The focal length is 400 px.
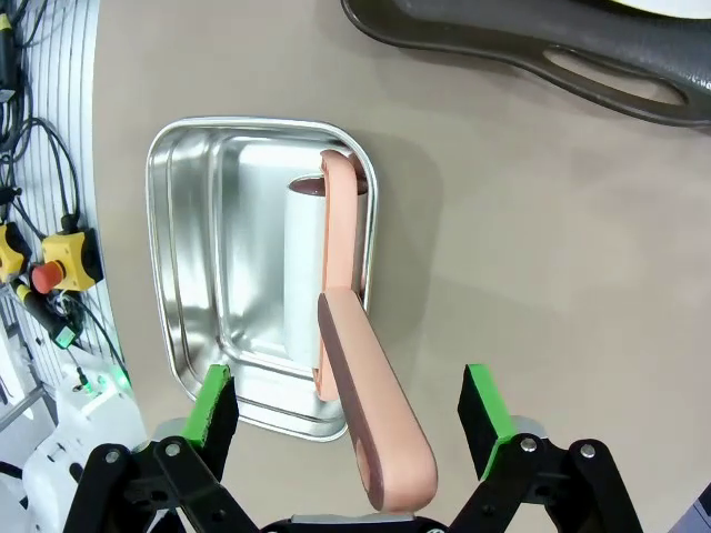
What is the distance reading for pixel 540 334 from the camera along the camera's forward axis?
23.0 cm

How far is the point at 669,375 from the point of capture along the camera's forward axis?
0.214 m

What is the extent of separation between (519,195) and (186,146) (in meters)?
0.187

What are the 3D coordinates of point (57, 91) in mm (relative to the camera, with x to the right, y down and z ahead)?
(-426, -260, 416)

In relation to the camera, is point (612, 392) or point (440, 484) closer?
point (612, 392)

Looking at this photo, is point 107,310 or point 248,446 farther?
point 107,310

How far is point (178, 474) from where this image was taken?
3.12 inches

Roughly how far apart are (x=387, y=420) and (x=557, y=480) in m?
0.050

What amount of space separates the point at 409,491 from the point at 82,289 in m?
0.540

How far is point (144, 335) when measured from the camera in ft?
1.051

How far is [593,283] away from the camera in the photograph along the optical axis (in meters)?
0.210

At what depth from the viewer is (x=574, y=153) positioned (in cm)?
18.8

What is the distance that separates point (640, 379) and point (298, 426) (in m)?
0.232

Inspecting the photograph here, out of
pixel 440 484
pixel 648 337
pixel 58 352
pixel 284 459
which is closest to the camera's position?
pixel 648 337

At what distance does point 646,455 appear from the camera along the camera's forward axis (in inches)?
9.45

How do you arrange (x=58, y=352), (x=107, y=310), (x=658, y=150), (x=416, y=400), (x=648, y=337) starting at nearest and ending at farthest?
(x=658, y=150) < (x=648, y=337) < (x=416, y=400) < (x=107, y=310) < (x=58, y=352)

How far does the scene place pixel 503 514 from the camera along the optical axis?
2.78 inches

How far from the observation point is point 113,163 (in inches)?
10.38

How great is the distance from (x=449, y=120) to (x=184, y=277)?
0.183 meters

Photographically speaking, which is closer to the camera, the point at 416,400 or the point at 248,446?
the point at 416,400

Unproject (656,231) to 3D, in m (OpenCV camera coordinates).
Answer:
(0.174, -0.025, 0.188)

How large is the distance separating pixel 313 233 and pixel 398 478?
125mm

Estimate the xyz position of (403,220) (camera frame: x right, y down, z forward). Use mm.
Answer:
(27, -31, 227)
